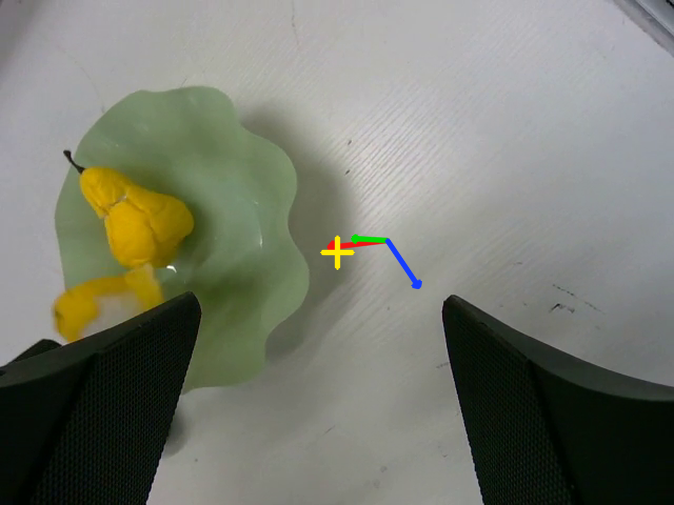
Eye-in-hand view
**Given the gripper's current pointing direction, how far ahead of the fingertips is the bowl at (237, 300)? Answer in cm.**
11.0 cm

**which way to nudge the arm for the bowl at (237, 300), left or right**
Left

